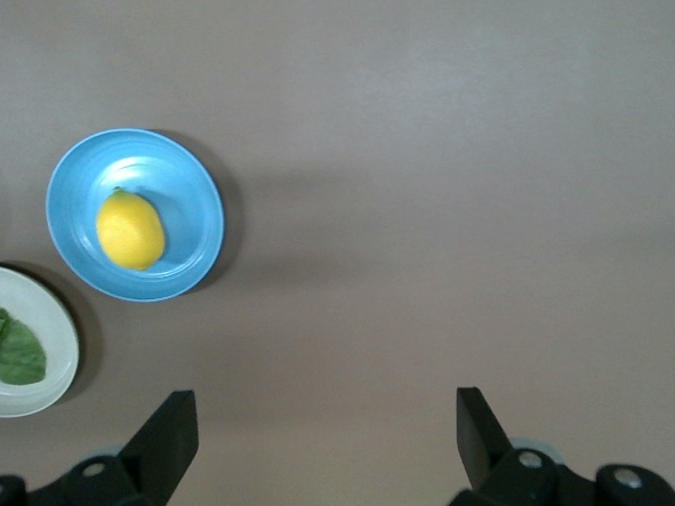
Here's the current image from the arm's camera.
Does the blue plate at (x=183, y=186) lie closer than 40 in to the tips of the claw? (Y/N) Answer: Y
How far up or down in the gripper frame must the TCP shift to be aligned with the lemon at (x=130, y=230)? (in inches) Tell me briefly. Answer: Should be 1.1 in up.
right of the claw: the lemon at (x=130, y=230)? (Y/N) Answer: N
